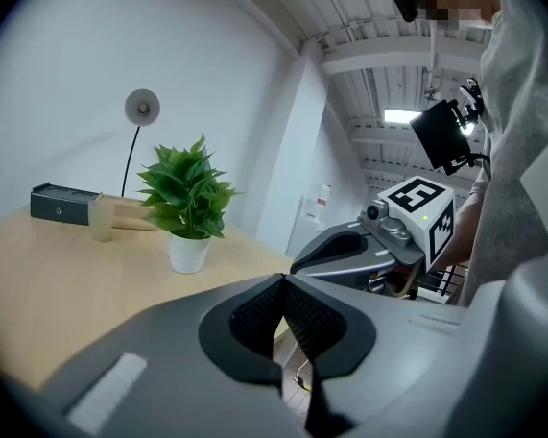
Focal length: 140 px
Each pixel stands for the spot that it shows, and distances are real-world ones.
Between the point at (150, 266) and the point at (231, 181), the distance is 37.0 inches.
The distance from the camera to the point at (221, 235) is 12.0 inches.
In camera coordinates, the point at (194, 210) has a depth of 11.6 inches.
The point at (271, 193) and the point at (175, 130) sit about 31.9 inches from each other.
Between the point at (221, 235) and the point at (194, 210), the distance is 3.2 inches.
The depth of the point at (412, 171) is 114.8 inches.
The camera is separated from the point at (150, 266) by 10.7 inches.
